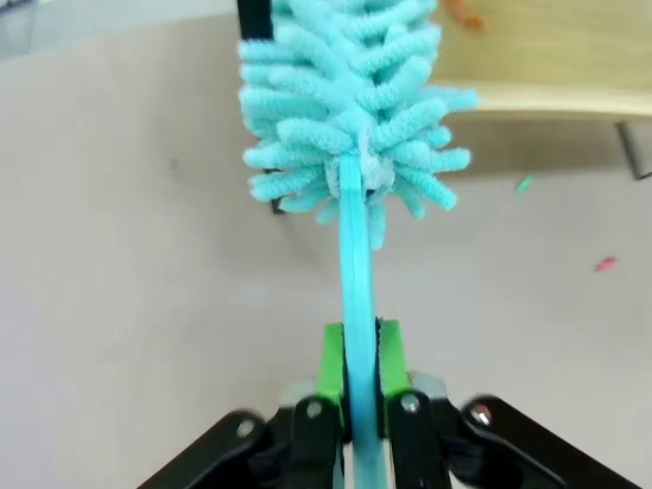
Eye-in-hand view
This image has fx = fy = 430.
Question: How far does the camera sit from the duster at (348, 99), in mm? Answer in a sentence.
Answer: The estimated depth of the duster at (348, 99) from the camera is 115 millimeters.

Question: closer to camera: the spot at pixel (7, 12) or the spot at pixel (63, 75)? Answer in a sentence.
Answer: Between the spot at pixel (7, 12) and the spot at pixel (63, 75), the one more in the foreground is the spot at pixel (63, 75).

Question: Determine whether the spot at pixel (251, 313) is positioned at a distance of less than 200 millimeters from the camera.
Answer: No

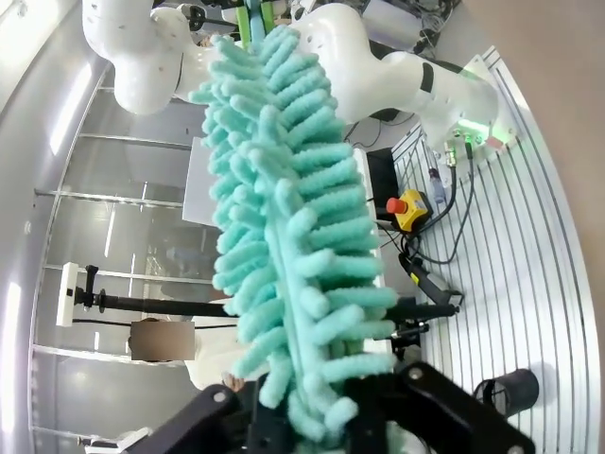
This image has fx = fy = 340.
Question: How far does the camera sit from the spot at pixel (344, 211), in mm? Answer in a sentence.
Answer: The estimated depth of the spot at pixel (344, 211) from the camera is 114 millimeters.

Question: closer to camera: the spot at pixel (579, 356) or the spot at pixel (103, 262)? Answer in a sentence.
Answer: Between the spot at pixel (579, 356) and the spot at pixel (103, 262), the one more in the foreground is the spot at pixel (579, 356).

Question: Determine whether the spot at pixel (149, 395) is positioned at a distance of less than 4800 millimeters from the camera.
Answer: Yes

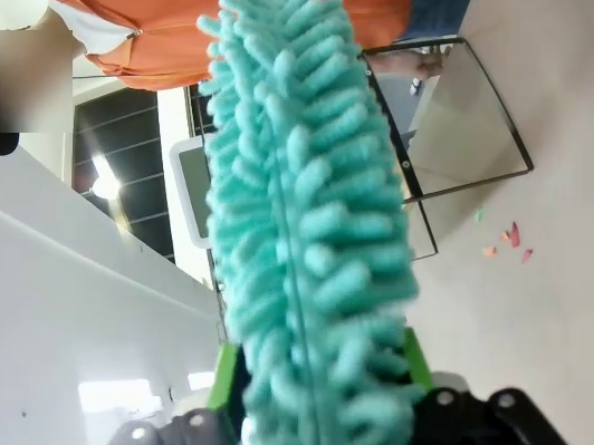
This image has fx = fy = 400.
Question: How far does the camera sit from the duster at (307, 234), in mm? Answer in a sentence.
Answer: The estimated depth of the duster at (307, 234) from the camera is 110 millimeters.

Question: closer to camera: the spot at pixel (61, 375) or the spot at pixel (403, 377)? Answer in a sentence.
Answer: Between the spot at pixel (61, 375) and the spot at pixel (403, 377), the one more in the foreground is the spot at pixel (403, 377).

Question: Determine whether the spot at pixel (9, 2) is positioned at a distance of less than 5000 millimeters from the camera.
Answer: Yes

